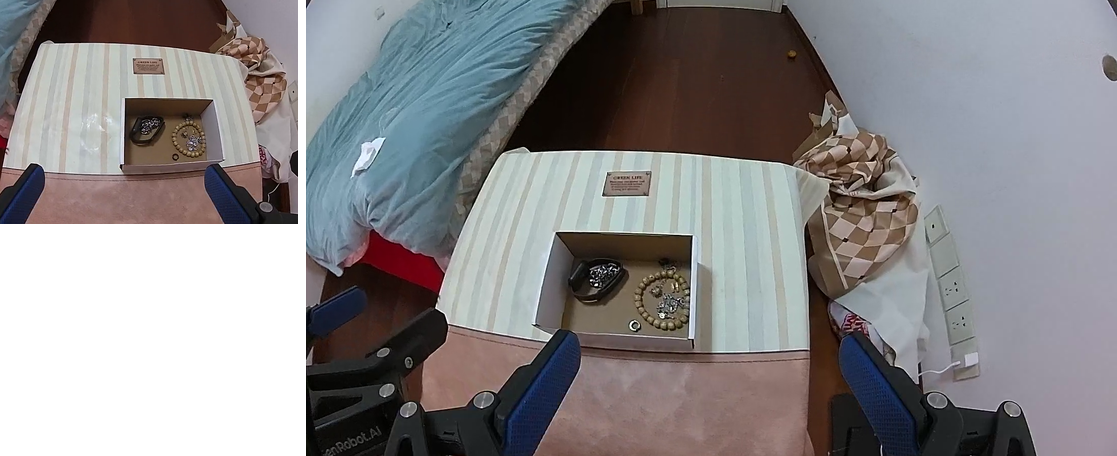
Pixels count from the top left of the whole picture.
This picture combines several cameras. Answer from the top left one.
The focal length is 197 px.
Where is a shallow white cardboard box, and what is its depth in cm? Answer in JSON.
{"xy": [216, 128], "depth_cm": 33.5}
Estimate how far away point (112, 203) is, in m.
0.334
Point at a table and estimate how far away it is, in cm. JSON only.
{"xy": [71, 108], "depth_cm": 42.0}
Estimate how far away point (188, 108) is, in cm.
38.1
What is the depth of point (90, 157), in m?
0.373
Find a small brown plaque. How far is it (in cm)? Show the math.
Pixel: (149, 66)
Opposite edges: (133, 66), (163, 66)
Apparent size = 163 − 133 = 30 px
Real size ≈ 7.5 cm
Depth = focal length × real size / apparent size = 197 × 7.5 / 30 = 49.2 cm
